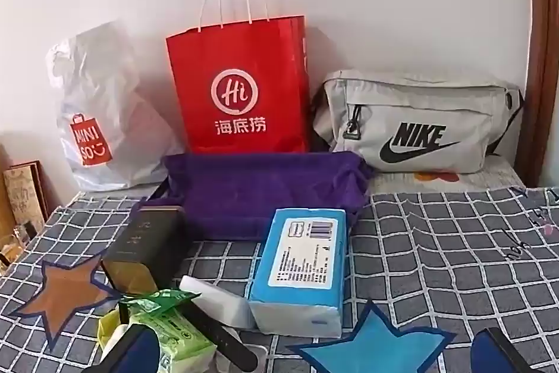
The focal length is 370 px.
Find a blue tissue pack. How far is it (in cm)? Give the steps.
Pixel: (296, 294)
Endpoints: (256, 269), (344, 274)
Size in pixels = √((344 - 256)² + (274 - 269)²) = 88 px
Real size ≈ 9.1 cm
Distance = focal length × real size / size in pixels = 370 × 9.1 / 88 = 38.3 cm
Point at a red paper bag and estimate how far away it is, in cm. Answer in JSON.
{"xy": [240, 77], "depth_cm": 58.3}
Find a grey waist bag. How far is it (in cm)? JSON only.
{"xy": [405, 122], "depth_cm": 59.6}
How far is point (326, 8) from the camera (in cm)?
61.8
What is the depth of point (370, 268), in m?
0.45
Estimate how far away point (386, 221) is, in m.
0.53
